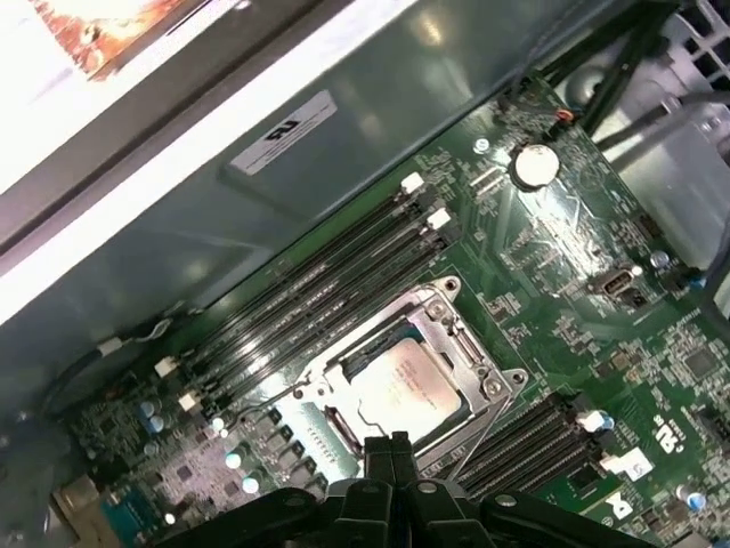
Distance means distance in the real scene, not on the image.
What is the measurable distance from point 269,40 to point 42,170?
0.046 m

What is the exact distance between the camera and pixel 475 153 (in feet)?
0.727

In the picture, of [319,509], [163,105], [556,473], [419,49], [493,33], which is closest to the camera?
[163,105]

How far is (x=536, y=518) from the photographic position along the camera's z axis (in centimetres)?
9.9

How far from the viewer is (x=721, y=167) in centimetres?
22.5

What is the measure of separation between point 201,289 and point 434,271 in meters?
0.112

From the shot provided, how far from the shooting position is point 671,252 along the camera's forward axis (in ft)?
0.704

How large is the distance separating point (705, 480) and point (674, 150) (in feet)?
0.531

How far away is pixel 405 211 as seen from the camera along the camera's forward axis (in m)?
0.219

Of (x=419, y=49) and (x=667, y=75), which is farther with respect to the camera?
(x=667, y=75)

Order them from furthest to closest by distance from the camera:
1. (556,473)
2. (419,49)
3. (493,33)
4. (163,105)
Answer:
(556,473), (493,33), (419,49), (163,105)

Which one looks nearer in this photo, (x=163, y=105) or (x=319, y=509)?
(x=163, y=105)

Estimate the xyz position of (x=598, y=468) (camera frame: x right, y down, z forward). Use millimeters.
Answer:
(106, 86, 202)

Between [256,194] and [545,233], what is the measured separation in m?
0.145

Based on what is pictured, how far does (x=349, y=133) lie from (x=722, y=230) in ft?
0.664

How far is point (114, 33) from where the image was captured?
9.80 inches

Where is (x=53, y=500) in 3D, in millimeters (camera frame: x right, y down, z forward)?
(-144, 103, 209)

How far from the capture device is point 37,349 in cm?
14.3

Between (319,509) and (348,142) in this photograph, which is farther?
(348,142)

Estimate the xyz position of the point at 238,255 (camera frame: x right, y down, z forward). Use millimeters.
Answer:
(-53, -10, 194)

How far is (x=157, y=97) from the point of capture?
0.254 ft

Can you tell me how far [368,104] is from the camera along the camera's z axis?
5.32 inches

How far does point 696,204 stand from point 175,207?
0.800ft
